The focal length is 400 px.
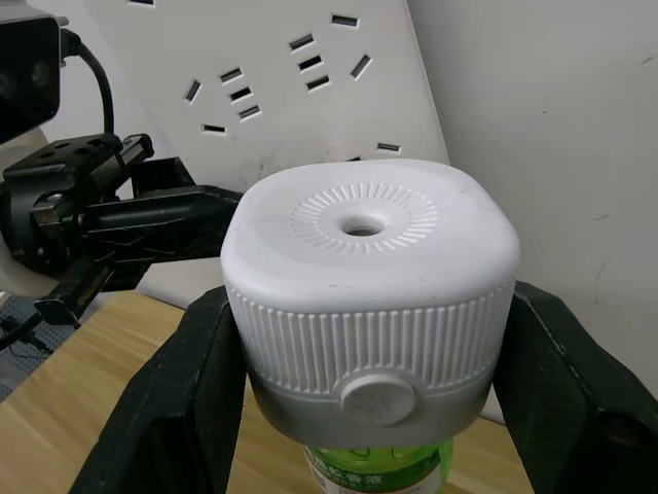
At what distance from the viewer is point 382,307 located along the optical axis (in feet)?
0.205

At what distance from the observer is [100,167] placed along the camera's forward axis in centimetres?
14.4

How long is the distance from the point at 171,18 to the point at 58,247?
8.4 centimetres

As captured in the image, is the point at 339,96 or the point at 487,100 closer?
the point at 339,96

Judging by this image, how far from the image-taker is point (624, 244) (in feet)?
0.535

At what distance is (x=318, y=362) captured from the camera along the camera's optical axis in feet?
0.222

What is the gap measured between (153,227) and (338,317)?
9.6 centimetres

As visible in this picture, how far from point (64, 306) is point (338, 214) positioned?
10.0cm

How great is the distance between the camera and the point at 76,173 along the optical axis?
0.431 feet

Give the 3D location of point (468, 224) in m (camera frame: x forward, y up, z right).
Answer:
(0.076, 0.004, 0.026)

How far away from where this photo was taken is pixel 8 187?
0.131 meters

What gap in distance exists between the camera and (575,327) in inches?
2.75

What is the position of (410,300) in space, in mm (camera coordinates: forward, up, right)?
(63, -9, 13)

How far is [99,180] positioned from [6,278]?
0.045 m

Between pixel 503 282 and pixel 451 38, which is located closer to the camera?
pixel 503 282

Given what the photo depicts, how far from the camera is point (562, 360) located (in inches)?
2.52

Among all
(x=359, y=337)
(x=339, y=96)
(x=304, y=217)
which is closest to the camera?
(x=359, y=337)

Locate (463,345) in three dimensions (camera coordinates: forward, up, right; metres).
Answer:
(0.068, -0.017, 0.023)

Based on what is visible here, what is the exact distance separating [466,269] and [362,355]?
0.072 feet

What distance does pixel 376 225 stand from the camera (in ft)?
0.284

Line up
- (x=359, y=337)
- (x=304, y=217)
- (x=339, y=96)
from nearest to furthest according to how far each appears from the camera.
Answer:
(x=359, y=337) → (x=304, y=217) → (x=339, y=96)

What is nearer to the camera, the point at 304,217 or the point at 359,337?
the point at 359,337

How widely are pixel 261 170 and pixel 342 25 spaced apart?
52 mm
